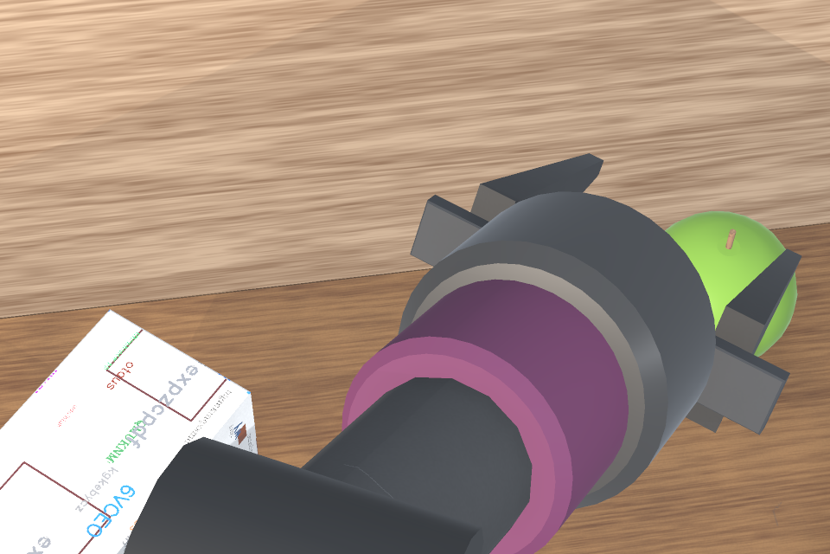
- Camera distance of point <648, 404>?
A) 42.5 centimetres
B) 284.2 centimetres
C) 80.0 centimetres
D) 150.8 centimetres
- A
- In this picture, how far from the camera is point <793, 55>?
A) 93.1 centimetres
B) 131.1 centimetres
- A
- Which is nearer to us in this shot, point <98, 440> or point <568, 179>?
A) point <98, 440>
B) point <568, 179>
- B
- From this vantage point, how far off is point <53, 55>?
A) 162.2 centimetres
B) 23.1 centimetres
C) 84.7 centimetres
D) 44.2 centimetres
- C
